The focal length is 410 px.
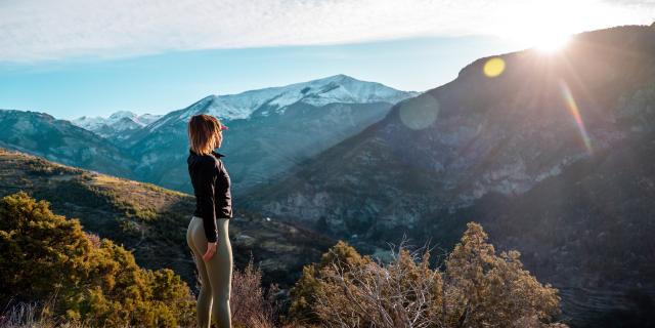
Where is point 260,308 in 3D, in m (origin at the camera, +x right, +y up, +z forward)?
(-1.60, -3.43, 9.89)

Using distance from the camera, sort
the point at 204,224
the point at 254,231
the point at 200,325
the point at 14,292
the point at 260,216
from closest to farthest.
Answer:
the point at 204,224 → the point at 200,325 → the point at 14,292 → the point at 254,231 → the point at 260,216

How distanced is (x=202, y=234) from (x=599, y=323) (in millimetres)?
62825

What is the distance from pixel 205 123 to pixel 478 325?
30.5 feet

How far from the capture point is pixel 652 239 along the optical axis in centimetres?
6962

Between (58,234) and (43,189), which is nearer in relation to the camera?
(58,234)

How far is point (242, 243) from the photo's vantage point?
45406mm

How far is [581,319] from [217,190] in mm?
62001

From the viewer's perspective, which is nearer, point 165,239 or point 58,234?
point 58,234

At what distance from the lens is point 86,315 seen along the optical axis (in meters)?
7.75

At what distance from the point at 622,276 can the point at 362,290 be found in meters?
80.0

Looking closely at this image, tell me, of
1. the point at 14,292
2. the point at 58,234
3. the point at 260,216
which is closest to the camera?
the point at 14,292

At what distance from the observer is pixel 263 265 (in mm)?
40438

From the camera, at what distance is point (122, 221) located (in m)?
38.2

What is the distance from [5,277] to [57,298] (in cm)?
128

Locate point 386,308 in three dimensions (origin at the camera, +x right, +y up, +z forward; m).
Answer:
(0.88, -2.16, 6.21)

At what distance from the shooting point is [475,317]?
10641mm

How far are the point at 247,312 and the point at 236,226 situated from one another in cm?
4504

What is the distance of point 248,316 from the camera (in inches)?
360

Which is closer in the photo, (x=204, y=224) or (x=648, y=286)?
(x=204, y=224)

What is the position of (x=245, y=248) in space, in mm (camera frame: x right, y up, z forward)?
(-8724, -8940, 43844)

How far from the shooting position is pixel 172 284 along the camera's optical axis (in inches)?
499

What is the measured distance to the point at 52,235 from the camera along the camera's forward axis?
35.0ft
